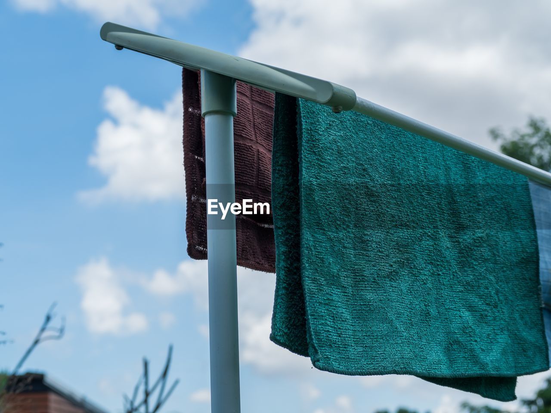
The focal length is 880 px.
which of pixel (409, 162) and pixel (363, 325) does the camera see from farther away
Return JSON. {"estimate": "pixel (409, 162)"}
Tell me how far into the scene the teal towel at (400, 255) sits, measured from the camera. Answer in centimeters. Return JSON. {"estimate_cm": 73.3}
Measure the straight-line distance from pixel (409, 162) to the teal towel at (400, 255). Answer in centimeters. Return JSON. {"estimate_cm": 9.3}
